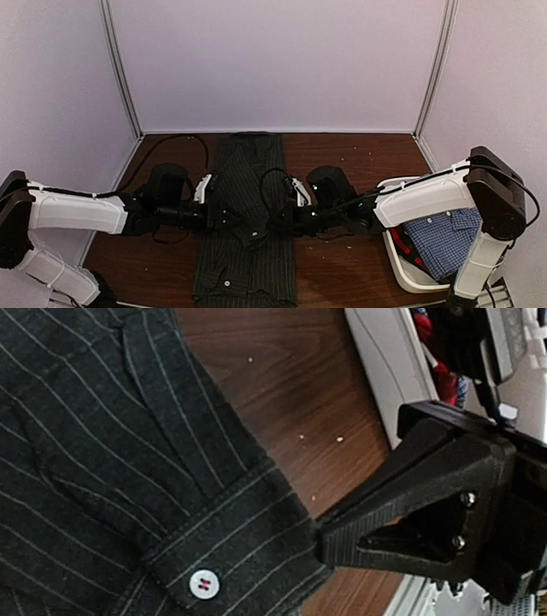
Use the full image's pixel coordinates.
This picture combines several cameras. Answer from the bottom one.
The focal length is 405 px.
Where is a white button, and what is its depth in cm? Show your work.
Pixel: (203, 584)
Edge pixels: (189, 584), (220, 584)
Apparent size = 220 - 189 = 31 px
Real size ≈ 1.2 cm
Distance = focal length · real size / apparent size = 405 · 1.2 / 31 = 15.7 cm
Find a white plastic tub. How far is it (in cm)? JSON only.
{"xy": [384, 327], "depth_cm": 39.4}
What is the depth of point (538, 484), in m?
0.137
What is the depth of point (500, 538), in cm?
15.4
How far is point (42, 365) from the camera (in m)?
0.164
